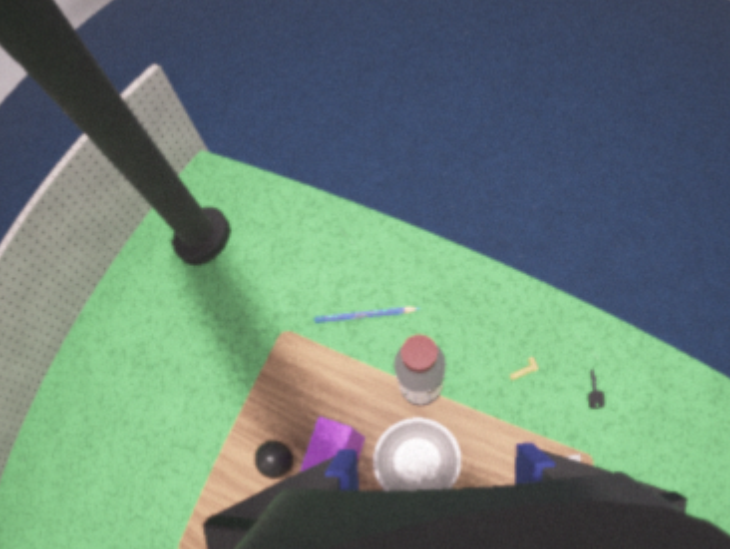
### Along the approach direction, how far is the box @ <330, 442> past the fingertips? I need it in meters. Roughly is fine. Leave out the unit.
0.23

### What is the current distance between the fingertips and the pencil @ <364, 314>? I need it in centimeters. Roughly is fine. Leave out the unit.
37

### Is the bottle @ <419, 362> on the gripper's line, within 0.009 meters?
no

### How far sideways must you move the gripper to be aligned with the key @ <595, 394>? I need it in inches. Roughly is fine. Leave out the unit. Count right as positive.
8

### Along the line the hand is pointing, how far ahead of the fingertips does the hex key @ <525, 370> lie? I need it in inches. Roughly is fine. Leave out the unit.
13

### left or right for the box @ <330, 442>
left

